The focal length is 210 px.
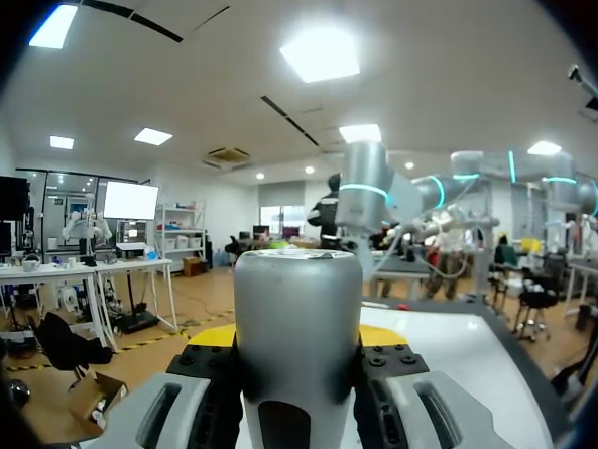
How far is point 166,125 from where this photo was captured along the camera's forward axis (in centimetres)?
260.0

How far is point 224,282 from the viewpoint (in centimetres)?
384.0

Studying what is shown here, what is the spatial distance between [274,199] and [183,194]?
242.9 cm

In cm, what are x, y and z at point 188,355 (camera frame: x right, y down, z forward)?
(-4.5, 5.2, 6.5)

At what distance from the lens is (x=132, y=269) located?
1.311m

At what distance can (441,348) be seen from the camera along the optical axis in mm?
372

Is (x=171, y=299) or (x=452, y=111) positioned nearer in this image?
(x=171, y=299)

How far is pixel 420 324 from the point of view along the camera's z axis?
0.530 meters

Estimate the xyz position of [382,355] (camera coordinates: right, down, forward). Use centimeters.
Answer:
(3.3, 5.1, 6.7)

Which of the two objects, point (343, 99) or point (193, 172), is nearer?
point (343, 99)

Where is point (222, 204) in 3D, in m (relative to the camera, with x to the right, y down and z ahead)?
(-2.022, -0.544, 5.386)

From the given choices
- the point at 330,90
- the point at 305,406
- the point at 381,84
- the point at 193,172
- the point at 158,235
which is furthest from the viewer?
the point at 193,172

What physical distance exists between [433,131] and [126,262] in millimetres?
4241

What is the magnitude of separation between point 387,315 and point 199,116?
10.418 feet

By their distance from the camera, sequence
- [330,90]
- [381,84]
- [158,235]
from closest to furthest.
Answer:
[381,84], [330,90], [158,235]

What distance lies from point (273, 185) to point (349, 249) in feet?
18.336

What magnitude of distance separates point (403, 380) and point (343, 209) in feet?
1.191

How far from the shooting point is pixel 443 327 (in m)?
0.482

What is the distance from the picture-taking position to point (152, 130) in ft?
8.469

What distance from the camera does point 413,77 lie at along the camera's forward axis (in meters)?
1.622

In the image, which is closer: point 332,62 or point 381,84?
point 332,62

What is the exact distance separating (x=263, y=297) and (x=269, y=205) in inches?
228.02

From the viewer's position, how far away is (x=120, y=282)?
2849 mm
